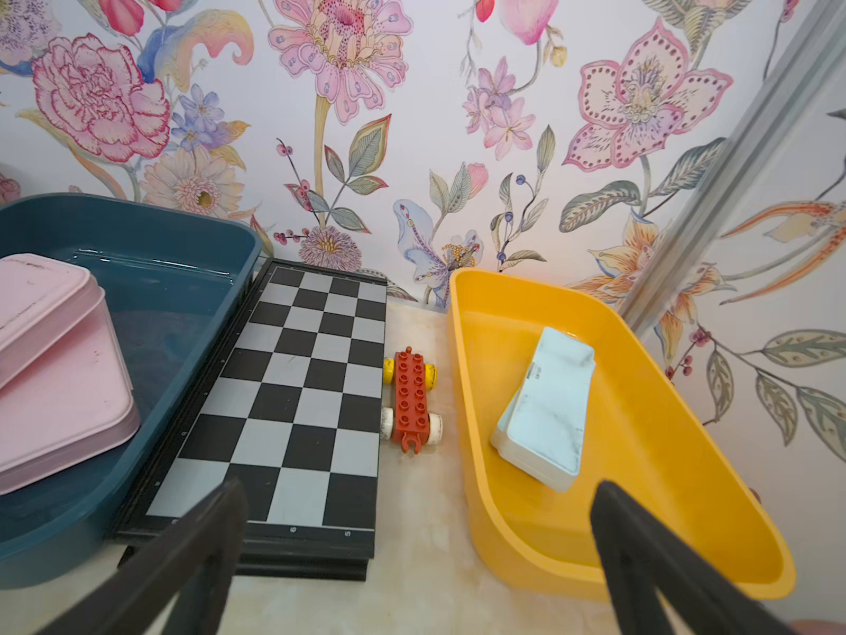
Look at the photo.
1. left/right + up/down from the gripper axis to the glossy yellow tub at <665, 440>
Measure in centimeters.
Right by 26.0 centimeters / down by 20.1 centimeters
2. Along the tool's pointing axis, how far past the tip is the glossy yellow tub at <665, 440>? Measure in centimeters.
About 21.7 centimeters
